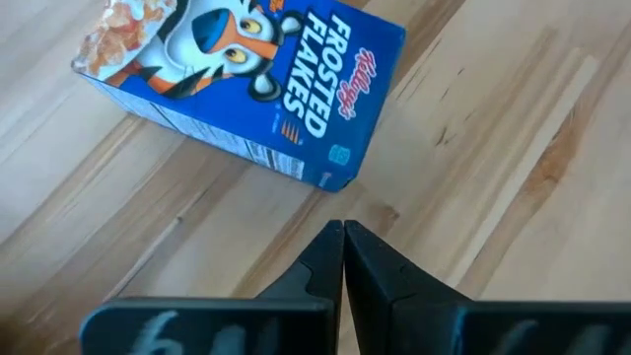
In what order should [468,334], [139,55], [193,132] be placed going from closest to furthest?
[468,334], [139,55], [193,132]

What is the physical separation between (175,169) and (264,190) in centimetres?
4.6

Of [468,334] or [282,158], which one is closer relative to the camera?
[468,334]

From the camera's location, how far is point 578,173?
178 mm

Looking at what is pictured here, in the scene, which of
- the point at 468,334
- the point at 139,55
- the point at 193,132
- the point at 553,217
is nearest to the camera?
the point at 468,334

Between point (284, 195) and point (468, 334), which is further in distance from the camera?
point (284, 195)

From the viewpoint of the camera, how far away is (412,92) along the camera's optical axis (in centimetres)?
17.8

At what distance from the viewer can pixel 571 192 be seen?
175 millimetres

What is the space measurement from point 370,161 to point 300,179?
0.039 metres

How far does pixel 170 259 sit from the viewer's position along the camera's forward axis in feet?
0.501

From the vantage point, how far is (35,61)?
0.164 m

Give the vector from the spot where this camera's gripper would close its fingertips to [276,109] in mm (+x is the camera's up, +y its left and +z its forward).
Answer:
(47, 26, 16)

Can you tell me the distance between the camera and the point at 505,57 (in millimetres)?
187

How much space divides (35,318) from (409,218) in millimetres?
182

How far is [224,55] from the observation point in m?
0.127

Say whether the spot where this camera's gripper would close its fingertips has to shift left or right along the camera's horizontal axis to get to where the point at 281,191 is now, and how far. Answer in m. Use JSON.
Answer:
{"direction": "left", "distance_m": 0.028}

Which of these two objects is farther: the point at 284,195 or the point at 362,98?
the point at 284,195

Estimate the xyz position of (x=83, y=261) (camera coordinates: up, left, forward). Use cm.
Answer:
(-3.8, 11.1, 14.9)

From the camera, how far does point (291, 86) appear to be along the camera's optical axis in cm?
12.7

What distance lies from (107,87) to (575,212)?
0.236 metres

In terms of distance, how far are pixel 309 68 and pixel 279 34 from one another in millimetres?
19

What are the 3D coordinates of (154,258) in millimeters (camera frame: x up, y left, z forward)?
(-38, 78, 152)

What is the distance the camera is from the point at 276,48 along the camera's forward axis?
130mm

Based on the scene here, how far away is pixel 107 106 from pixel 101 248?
7.2 centimetres

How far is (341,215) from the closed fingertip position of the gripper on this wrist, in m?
0.054

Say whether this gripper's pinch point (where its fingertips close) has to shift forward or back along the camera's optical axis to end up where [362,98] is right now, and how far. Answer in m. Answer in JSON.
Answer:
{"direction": "forward", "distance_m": 0.020}

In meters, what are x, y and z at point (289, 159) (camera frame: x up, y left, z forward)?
(0.008, 0.011, 0.128)
